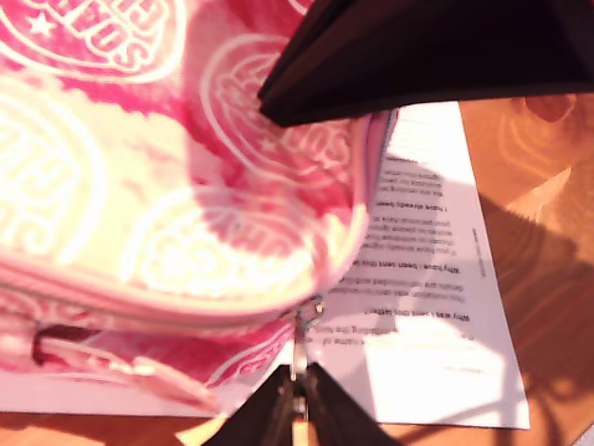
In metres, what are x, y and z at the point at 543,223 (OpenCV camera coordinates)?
(0.108, 0.000, 0.252)

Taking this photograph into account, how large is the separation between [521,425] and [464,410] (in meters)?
0.021

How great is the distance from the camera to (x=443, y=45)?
0.431 ft

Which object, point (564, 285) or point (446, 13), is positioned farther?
point (564, 285)

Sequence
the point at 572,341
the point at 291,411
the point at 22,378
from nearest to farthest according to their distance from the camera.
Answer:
the point at 291,411 → the point at 22,378 → the point at 572,341

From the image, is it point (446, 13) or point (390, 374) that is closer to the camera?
point (446, 13)

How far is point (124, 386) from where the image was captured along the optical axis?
16.9 cm

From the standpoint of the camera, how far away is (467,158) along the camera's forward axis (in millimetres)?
263

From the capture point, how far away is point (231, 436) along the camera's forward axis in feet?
0.306

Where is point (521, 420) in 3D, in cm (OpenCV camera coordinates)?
(7.8, 6.9, 19.6)

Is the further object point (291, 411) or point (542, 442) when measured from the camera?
point (542, 442)

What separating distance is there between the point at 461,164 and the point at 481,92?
12.8cm

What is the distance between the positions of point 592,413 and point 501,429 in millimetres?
39

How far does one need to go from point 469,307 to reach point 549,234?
61 mm

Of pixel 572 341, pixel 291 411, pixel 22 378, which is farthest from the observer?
pixel 572 341

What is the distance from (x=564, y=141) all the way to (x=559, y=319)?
0.343 ft

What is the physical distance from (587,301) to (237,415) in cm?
18.5

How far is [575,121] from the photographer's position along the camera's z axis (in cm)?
29.9

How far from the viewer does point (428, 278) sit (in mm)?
220

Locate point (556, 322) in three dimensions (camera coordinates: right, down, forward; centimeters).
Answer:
(10.2, 3.9, 22.4)

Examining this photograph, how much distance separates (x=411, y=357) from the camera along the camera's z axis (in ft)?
0.656

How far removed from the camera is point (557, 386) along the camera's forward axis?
208mm

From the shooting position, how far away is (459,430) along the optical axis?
0.619 feet
